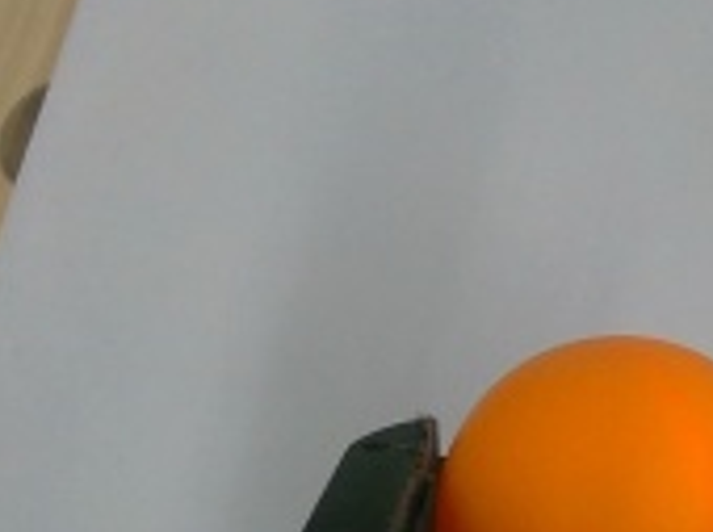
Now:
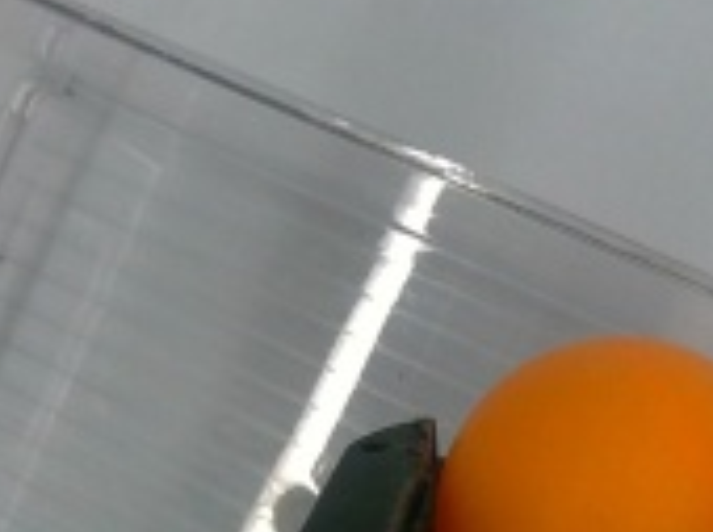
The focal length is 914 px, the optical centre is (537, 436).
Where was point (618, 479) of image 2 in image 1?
moved
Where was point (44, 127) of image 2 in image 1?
out of view
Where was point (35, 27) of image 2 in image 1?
out of view
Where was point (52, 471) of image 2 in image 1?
out of view
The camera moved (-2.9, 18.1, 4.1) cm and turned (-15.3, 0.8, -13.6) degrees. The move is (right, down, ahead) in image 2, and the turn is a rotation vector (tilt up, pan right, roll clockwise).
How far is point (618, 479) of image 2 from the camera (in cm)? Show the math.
In image 1: it moved, so can't triangulate
Depth by eye ≈ 7.7 cm
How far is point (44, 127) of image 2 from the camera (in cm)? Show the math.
In image 1: out of view, so can't triangulate
Depth by eye ≈ 25.0 cm
